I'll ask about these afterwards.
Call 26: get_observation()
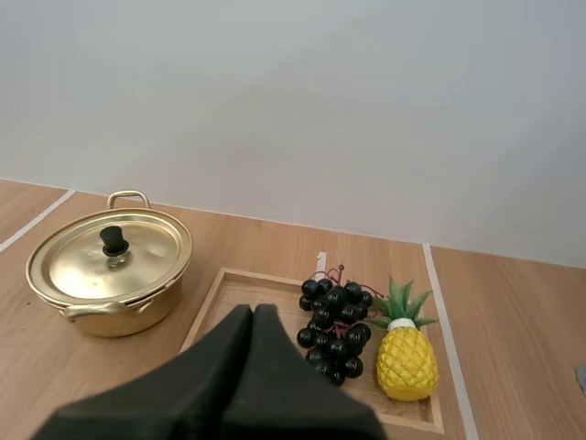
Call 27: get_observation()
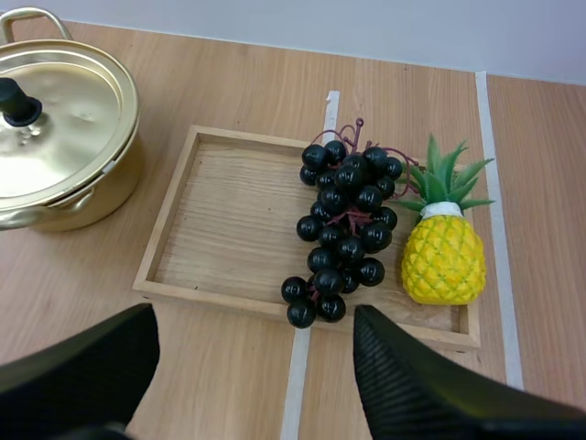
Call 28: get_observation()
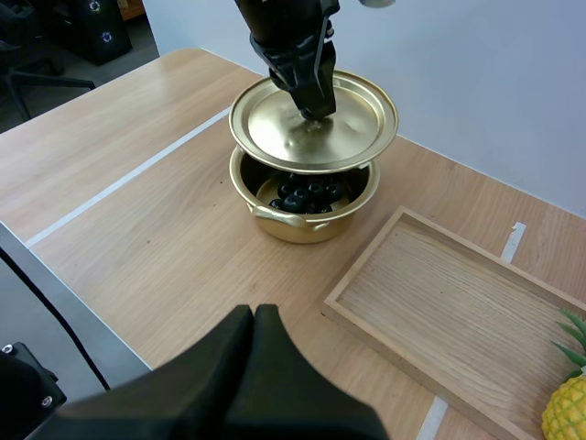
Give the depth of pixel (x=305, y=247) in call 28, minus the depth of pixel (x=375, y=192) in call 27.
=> 15.2cm.
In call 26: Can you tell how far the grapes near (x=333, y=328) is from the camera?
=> 38.4cm.
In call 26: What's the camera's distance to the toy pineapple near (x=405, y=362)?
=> 32.7cm.
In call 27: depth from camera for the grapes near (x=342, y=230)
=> 27.0cm.
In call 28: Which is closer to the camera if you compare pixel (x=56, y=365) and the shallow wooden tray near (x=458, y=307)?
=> The shallow wooden tray near (x=458, y=307).
